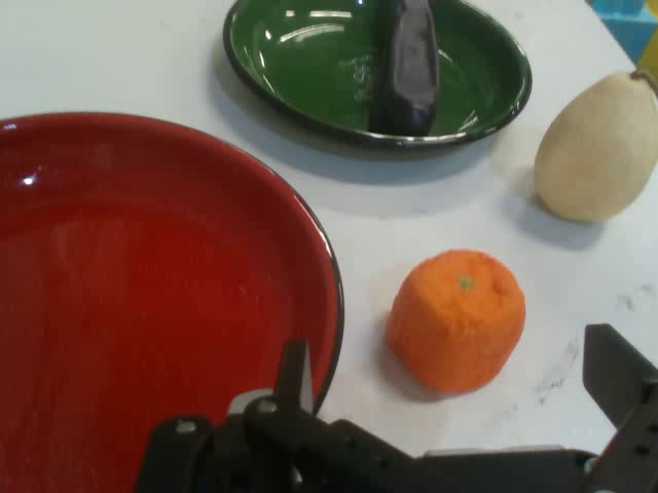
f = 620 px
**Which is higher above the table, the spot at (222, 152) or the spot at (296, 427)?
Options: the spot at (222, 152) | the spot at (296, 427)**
the spot at (296, 427)

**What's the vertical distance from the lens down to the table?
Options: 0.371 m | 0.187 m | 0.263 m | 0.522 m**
0.263 m

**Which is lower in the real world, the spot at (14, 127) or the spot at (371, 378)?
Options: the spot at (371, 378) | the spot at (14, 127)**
the spot at (371, 378)

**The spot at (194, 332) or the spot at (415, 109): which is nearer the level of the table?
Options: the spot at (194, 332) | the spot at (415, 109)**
the spot at (194, 332)

